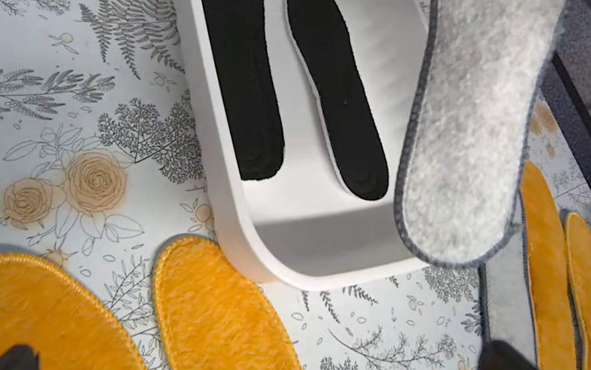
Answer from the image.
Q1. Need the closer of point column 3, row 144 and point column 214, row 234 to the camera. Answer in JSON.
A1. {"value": "point column 3, row 144"}

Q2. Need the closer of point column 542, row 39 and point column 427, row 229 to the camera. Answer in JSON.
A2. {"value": "point column 542, row 39"}

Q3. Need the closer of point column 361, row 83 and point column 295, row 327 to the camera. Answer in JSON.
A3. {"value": "point column 295, row 327"}

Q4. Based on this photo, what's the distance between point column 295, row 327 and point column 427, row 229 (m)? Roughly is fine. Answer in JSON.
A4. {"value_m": 0.14}

